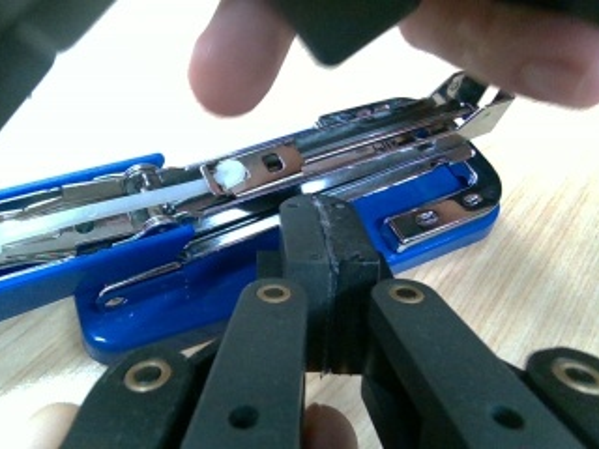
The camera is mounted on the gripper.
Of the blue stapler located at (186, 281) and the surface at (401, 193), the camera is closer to the blue stapler located at (186, 281).
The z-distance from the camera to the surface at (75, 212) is 0.086 meters.
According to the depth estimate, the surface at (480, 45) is 0.078 meters from the camera.
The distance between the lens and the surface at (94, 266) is 0.081 meters.
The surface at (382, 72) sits 0.187 meters from the camera.
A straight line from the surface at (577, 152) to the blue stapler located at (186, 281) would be 0.166 meters long.
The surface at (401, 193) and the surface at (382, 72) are 0.085 meters apart.
